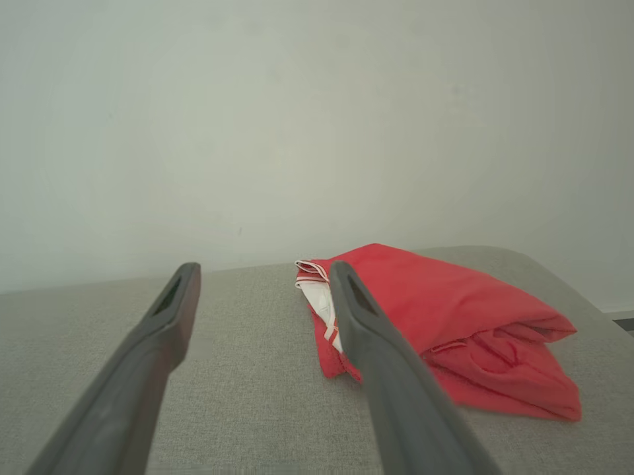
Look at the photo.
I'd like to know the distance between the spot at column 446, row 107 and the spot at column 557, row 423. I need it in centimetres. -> 43.8 cm
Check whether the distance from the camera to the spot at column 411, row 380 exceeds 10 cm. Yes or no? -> No
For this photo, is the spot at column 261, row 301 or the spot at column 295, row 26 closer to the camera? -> The spot at column 261, row 301
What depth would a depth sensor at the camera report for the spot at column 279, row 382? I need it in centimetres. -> 28.4 cm
